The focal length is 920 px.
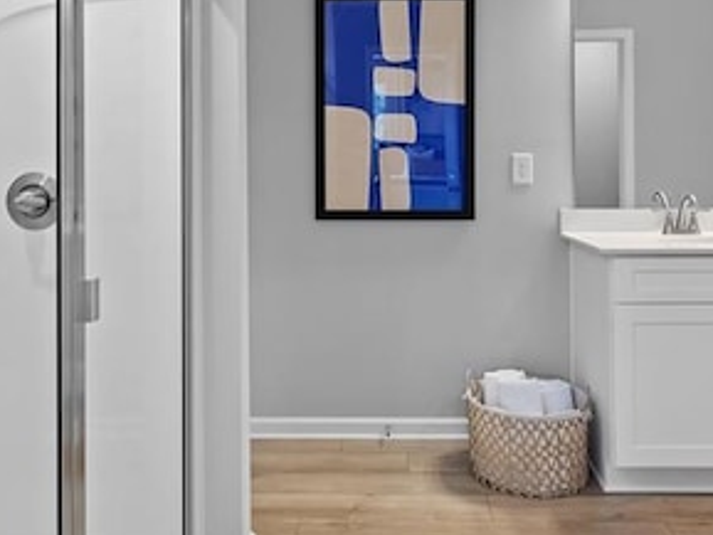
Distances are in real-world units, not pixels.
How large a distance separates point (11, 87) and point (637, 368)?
2.33 m

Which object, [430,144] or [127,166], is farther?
[430,144]

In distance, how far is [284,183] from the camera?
3797 mm

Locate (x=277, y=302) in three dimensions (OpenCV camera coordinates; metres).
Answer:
(-0.33, 0.14, 3.87)

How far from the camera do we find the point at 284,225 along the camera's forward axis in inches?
151

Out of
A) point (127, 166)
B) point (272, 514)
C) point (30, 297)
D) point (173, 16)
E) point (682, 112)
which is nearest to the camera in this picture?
point (30, 297)

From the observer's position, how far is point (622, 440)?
3168mm

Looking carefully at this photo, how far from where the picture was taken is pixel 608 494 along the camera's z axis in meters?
3.23

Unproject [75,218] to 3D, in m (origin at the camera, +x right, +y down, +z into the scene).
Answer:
(-0.50, -0.09, 1.64)

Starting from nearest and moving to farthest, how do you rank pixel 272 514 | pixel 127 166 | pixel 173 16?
1. pixel 127 166
2. pixel 173 16
3. pixel 272 514

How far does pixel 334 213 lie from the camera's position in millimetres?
3789

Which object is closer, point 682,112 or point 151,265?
point 151,265

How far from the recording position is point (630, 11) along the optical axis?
12.1ft

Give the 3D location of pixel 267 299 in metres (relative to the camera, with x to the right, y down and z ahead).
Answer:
(-0.37, 0.13, 3.87)

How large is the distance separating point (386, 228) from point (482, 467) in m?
1.04

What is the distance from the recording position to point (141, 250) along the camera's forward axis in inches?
80.9

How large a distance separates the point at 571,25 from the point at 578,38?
0.06 meters

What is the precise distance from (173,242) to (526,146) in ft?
6.19

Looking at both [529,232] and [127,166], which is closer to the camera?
[127,166]

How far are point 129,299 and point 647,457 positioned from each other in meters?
1.97

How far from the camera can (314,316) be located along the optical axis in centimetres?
387

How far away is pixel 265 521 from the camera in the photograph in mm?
2997

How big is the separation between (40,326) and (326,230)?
2.29 meters
